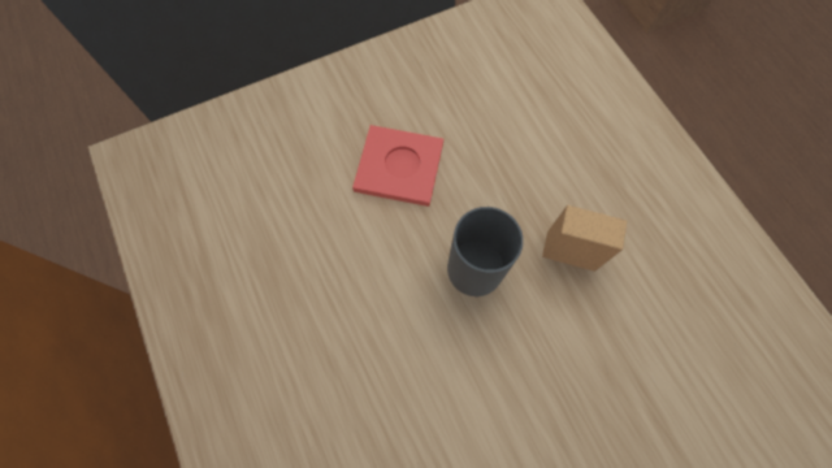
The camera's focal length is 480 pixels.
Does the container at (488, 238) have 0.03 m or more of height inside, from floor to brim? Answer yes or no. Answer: yes
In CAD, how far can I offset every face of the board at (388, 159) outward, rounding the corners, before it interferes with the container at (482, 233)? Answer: 0.05 m
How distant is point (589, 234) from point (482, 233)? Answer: 0.08 m
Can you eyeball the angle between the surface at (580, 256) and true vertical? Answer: 0°
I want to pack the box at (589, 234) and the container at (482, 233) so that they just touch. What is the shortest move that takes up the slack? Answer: 0.03 m
